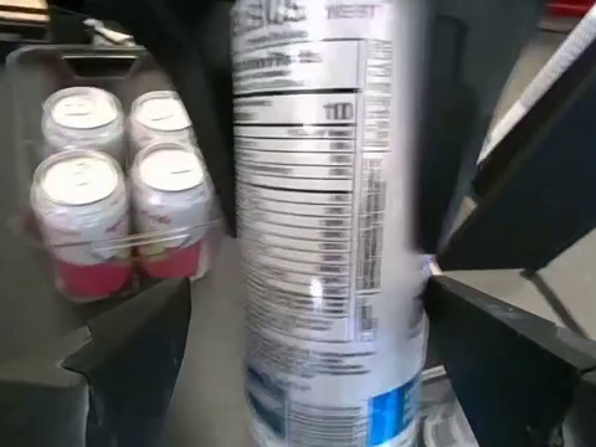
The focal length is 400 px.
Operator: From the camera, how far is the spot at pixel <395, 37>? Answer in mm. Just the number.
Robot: 83
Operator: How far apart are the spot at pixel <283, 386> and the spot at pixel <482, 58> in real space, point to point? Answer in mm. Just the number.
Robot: 87
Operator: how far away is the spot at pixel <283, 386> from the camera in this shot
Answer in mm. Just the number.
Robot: 104
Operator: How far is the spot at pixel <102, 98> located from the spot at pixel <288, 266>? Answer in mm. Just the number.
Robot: 301
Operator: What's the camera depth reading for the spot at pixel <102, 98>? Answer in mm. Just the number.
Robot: 323
